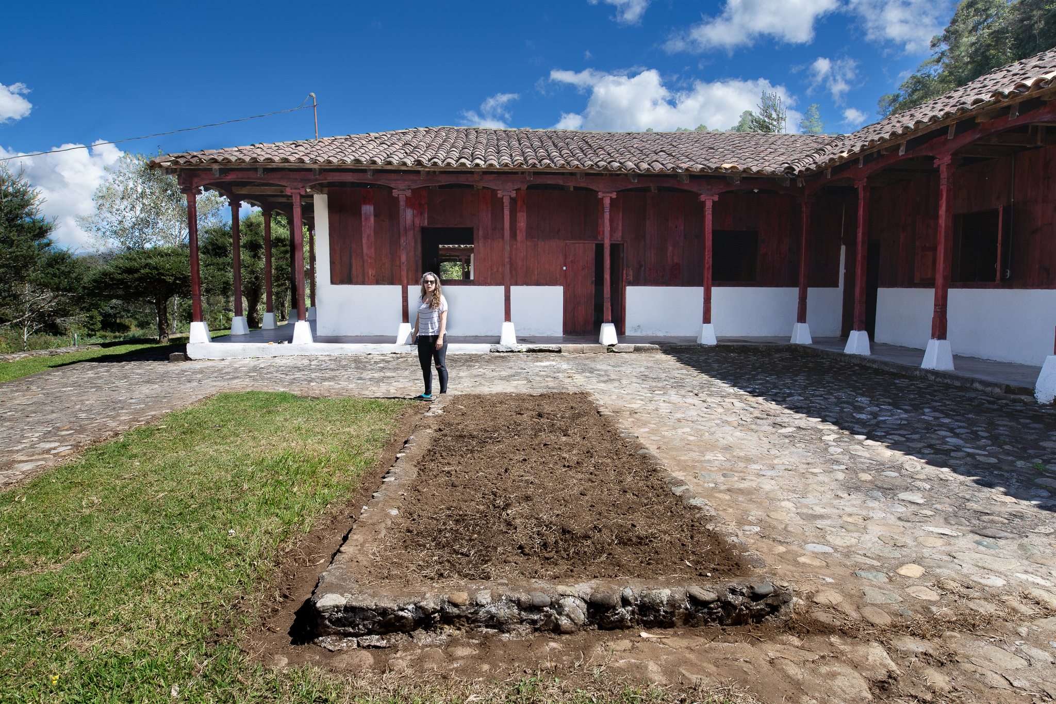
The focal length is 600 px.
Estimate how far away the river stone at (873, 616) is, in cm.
256.6
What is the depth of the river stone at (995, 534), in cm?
336.9
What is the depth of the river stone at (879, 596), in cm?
271.9
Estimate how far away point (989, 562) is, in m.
3.027
